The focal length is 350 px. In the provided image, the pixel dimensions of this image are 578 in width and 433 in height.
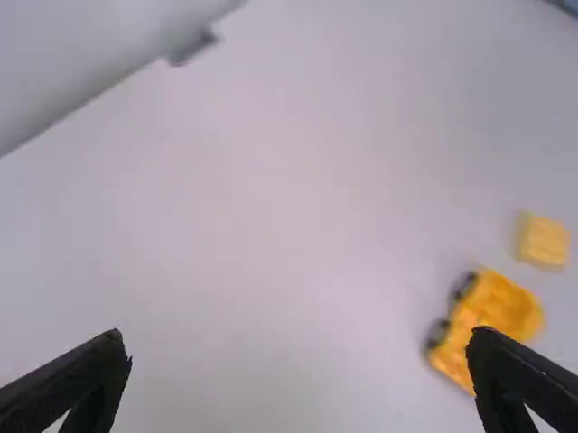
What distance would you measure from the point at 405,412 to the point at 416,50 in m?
0.38

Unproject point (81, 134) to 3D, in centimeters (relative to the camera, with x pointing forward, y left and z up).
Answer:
(37.8, 23.3, 9.2)

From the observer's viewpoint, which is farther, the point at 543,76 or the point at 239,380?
the point at 543,76

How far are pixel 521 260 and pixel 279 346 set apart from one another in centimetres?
23.2

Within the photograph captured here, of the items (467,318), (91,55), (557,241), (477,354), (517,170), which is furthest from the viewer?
(91,55)

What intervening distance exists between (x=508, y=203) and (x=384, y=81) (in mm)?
184

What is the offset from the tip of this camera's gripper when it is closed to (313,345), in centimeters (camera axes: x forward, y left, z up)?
(20.3, -1.4, -7.2)

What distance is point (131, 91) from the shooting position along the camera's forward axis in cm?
39.7

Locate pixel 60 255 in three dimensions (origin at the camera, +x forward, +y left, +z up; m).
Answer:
(0.331, 0.223, -0.034)

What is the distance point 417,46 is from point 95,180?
38.7cm

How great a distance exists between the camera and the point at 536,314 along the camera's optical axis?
27.9 cm

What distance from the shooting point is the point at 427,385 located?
286 mm

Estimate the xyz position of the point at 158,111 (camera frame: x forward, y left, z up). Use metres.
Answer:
(0.386, 0.152, 0.120)

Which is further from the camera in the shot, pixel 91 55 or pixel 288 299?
pixel 91 55

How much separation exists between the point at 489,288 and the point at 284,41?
13.54 inches

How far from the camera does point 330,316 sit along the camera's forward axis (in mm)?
306

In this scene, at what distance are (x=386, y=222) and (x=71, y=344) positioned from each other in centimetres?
30.2

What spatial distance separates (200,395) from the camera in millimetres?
287

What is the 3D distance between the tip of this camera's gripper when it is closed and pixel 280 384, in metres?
0.22

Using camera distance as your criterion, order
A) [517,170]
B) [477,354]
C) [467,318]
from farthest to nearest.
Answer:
[517,170] > [467,318] > [477,354]

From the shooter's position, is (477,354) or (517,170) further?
(517,170)

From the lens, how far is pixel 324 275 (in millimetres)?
319

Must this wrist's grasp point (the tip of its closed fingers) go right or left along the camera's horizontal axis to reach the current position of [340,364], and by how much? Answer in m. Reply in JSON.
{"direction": "right", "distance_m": 0.036}

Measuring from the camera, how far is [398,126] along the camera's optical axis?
371 millimetres

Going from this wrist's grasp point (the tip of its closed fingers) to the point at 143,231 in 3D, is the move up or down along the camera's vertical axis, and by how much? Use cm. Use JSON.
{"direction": "up", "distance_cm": 2.3}

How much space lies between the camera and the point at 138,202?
34.8cm

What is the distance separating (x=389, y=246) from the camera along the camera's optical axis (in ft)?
1.07
